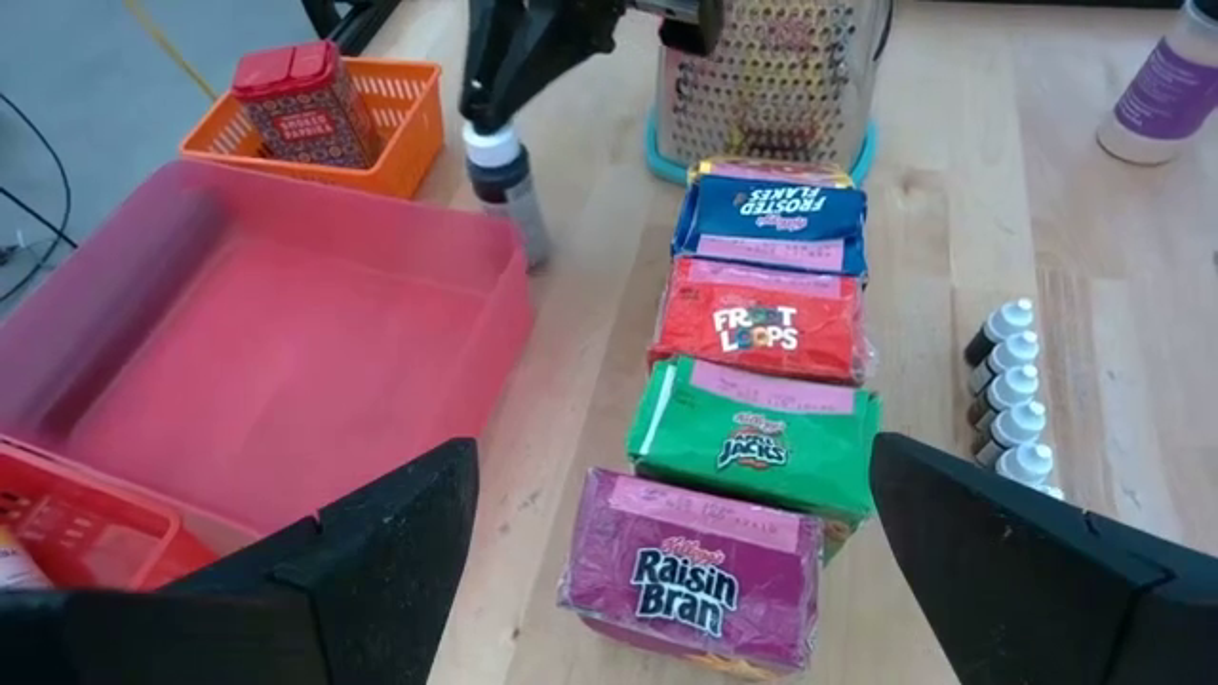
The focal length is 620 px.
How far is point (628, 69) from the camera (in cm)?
49.4
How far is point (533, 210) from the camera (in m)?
0.346
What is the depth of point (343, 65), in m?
0.414
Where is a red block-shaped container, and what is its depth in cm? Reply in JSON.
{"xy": [273, 335], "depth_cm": 38.4}
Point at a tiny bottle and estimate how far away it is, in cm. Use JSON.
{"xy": [1009, 322], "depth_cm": 29.6}
